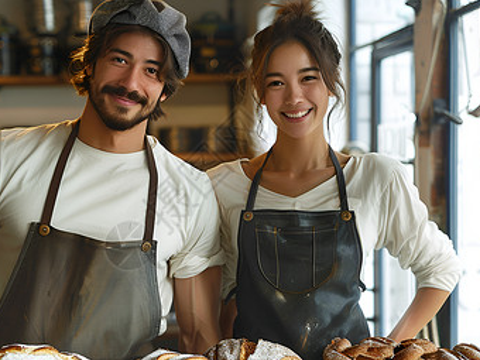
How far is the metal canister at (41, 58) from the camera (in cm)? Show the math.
Edges: (43, 35), (43, 75)
True size: about 23.3 cm
Size in pixels = 75 - 35 = 40 px
Focal length: about 740 px
Distance = focal length * true size / size in pixels = 740 * 23.3 / 40 = 431.1 cm
